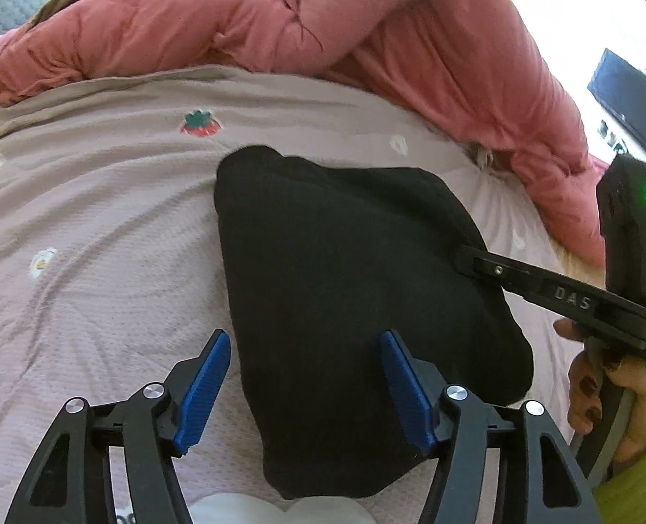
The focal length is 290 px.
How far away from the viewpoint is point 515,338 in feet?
0.508

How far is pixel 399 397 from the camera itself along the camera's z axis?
3.60 inches

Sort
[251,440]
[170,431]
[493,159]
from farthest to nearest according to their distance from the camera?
[493,159]
[251,440]
[170,431]

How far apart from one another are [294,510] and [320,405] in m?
0.079

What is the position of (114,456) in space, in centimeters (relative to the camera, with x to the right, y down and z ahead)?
(-11.6, 11.2, 10.3)

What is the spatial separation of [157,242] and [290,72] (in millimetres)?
341

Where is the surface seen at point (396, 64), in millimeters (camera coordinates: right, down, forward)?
(140, -359, 422)

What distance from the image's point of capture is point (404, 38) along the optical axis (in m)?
0.383

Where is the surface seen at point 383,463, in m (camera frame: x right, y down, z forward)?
(0.030, 0.093, 0.107)

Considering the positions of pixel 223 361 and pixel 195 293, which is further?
pixel 195 293

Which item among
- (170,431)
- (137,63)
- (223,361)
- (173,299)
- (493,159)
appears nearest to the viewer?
(170,431)

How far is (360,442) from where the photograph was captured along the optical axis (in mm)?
109

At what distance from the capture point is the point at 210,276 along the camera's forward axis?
20.0 cm

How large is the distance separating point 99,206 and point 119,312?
4.46 inches

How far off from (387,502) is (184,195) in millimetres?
287

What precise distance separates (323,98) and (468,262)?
0.350m

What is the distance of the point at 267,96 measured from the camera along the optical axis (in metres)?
0.367

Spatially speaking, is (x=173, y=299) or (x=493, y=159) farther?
(x=493, y=159)

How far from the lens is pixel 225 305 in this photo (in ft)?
0.626

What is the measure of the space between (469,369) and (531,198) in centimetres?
49.4

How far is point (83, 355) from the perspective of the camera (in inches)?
5.24

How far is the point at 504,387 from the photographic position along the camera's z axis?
0.470ft
